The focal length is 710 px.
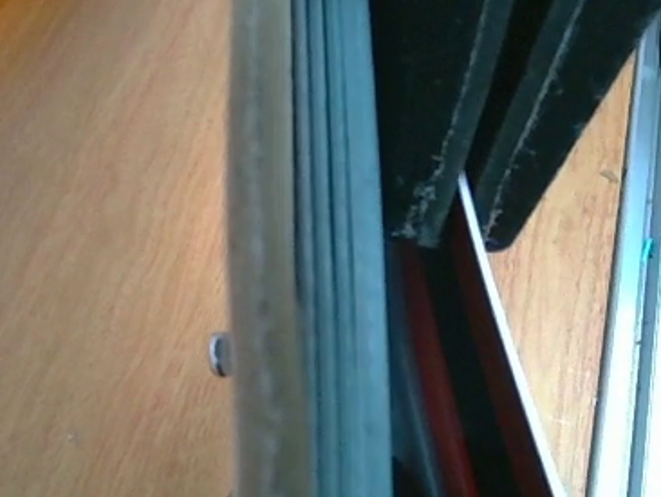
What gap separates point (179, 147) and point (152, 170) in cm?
1.8

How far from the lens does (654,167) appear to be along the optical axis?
35.6 cm

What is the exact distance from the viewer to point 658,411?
11.69 inches

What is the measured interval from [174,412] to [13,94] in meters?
0.19

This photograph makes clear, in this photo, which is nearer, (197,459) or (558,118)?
(558,118)

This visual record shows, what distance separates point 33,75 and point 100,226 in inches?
4.01

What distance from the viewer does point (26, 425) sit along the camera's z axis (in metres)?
0.28

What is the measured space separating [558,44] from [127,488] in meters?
0.26

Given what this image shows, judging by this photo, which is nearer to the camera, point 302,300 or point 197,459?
point 302,300

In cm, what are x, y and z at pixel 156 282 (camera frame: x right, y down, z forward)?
(-7.8, 1.5, 31.3)

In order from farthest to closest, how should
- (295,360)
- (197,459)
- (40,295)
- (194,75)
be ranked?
(194,75) > (40,295) > (197,459) > (295,360)

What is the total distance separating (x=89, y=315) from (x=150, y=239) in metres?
0.04

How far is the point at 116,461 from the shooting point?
0.908 ft

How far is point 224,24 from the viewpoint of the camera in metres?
0.39

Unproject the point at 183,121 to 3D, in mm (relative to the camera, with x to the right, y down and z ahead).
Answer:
(-74, -64, 355)

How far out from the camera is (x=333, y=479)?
0.176 ft

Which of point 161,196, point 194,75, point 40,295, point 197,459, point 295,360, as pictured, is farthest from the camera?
point 194,75

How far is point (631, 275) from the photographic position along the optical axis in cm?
32.6

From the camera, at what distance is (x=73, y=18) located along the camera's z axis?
38.4 centimetres

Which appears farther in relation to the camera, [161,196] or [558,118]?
[161,196]

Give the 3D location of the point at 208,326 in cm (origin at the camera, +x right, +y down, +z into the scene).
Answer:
(-5.3, 3.3, 30.5)

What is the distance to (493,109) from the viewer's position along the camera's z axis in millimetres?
65

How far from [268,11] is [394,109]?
1.4 centimetres
